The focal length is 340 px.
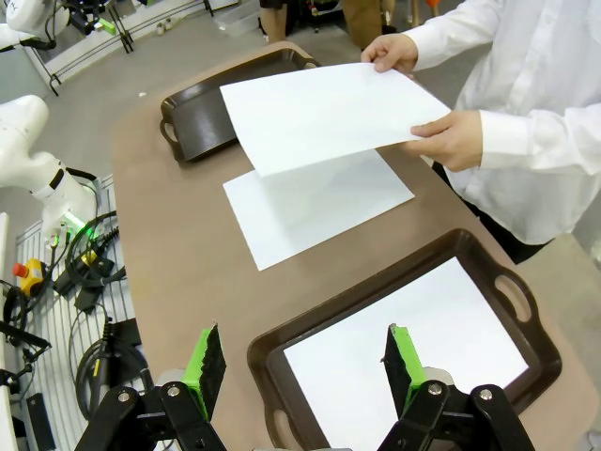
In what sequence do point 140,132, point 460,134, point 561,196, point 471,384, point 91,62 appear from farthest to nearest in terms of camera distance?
point 91,62, point 140,132, point 561,196, point 471,384, point 460,134

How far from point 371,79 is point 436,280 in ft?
1.062

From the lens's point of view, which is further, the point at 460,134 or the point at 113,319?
the point at 113,319

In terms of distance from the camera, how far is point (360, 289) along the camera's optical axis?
47.8 cm

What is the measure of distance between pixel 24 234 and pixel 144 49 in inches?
128.42

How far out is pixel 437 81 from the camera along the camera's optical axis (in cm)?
206.1

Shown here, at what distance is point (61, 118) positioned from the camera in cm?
276.5

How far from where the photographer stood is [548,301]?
1230mm

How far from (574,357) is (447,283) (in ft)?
0.825

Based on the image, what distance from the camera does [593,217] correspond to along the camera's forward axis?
4.507ft

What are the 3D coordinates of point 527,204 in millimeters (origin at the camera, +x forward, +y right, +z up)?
(534, 419, 60)

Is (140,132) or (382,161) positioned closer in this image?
(382,161)

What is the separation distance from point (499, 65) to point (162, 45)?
374.1cm

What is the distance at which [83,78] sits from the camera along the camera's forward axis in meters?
3.187

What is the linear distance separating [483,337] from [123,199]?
740mm

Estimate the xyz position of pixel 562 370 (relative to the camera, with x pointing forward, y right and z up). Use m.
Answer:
(0.372, 0.391, -0.202)

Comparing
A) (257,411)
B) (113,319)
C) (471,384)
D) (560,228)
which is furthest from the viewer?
(113,319)

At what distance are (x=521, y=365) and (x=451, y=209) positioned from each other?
0.939 ft

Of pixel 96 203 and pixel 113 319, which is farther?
pixel 96 203

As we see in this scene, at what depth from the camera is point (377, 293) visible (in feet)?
1.591

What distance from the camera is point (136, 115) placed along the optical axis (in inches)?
33.30

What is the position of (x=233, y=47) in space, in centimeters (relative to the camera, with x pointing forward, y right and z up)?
(276.3, -64.4, 175.2)

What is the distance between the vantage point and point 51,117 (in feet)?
9.395
